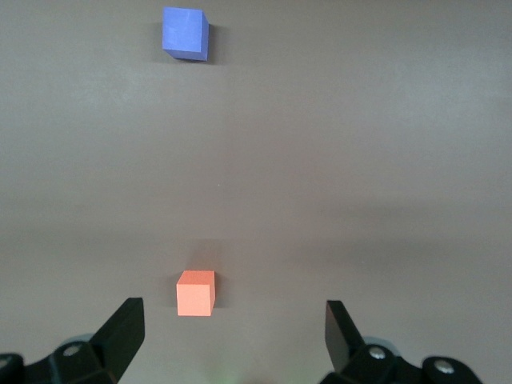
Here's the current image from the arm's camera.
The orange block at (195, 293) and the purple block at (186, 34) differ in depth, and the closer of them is the purple block.
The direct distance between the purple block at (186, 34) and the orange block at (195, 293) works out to 430 millimetres.
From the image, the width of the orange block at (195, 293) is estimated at 69 millimetres.
